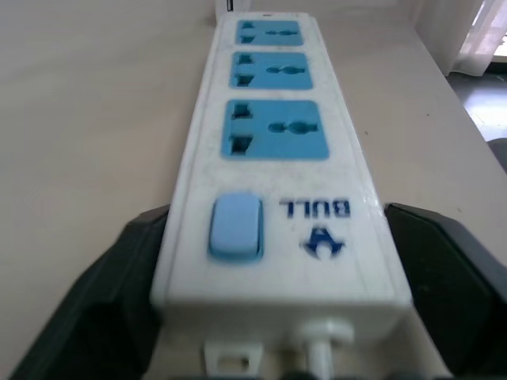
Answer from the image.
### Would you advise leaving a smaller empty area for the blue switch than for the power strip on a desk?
yes

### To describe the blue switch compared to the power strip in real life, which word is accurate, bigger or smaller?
smaller

